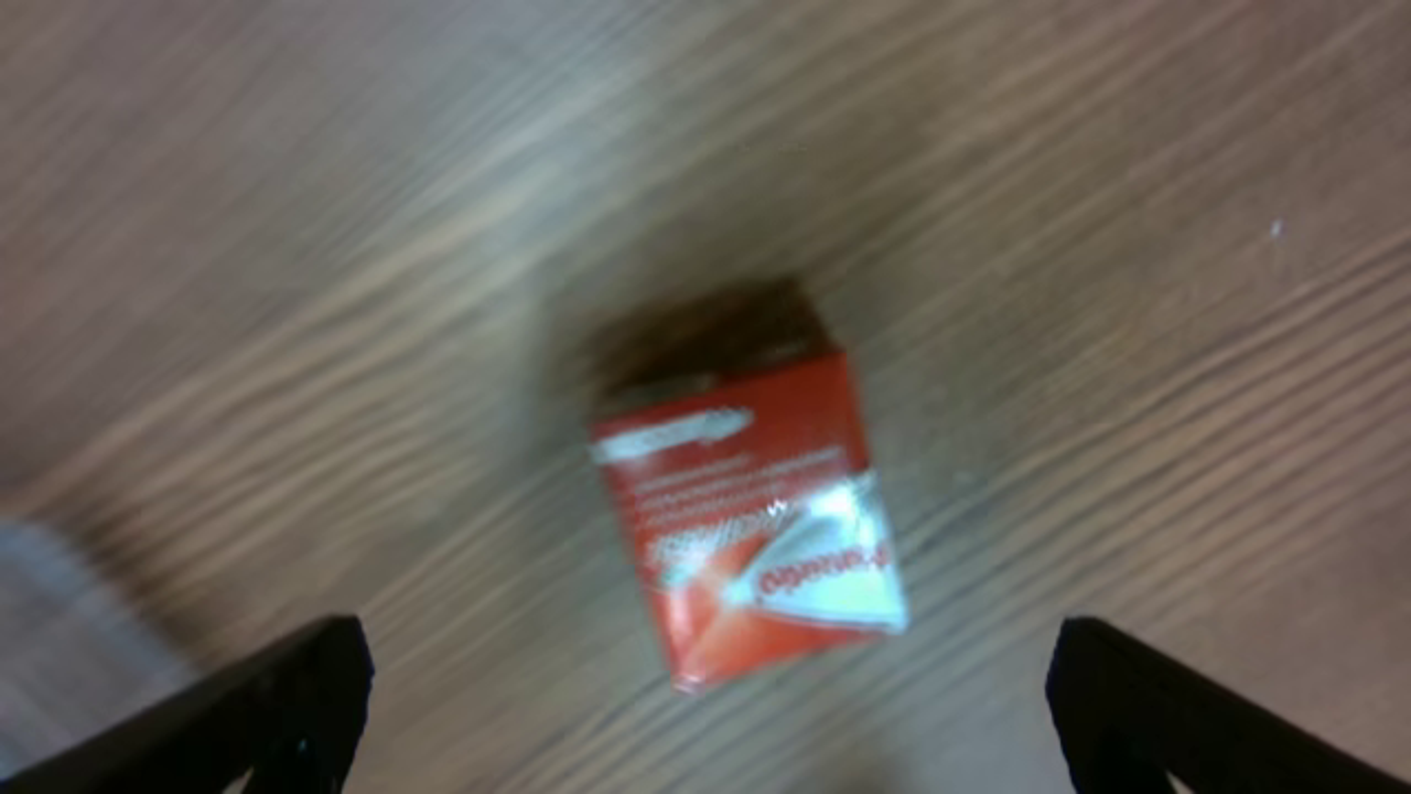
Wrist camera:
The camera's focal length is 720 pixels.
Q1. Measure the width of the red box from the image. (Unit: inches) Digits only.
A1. 2.6

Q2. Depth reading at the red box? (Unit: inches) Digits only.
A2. 7.4

